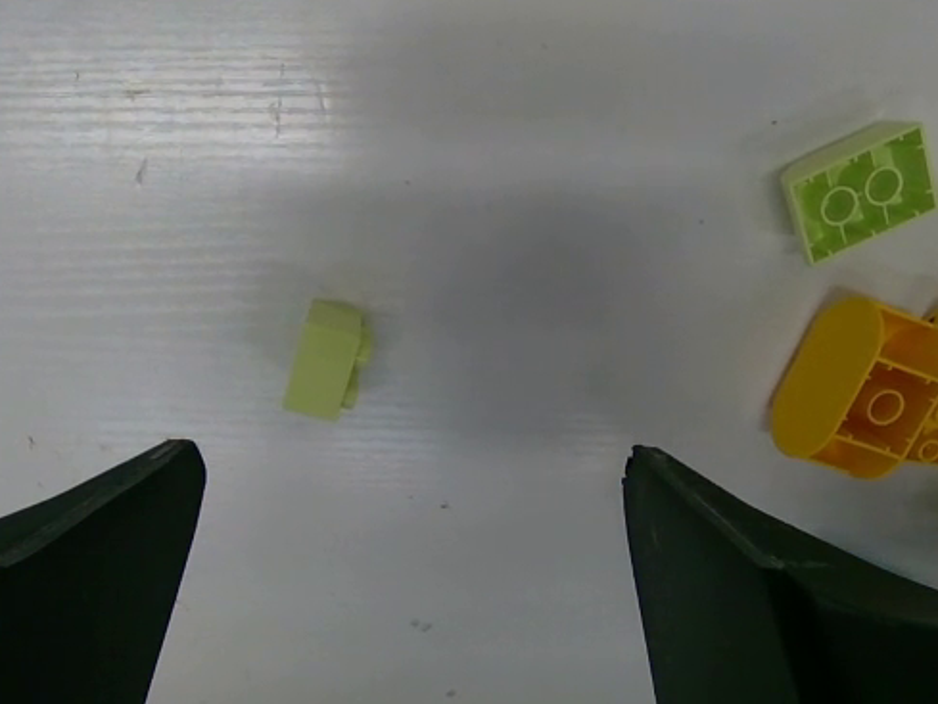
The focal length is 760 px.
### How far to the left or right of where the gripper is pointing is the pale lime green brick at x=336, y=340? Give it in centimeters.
2.6 to the left

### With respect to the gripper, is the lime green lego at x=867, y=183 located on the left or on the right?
right

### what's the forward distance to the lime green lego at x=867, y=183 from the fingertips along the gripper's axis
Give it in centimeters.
13.0

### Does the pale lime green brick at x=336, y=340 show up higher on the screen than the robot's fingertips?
yes

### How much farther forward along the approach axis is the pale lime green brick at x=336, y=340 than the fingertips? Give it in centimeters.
8.5

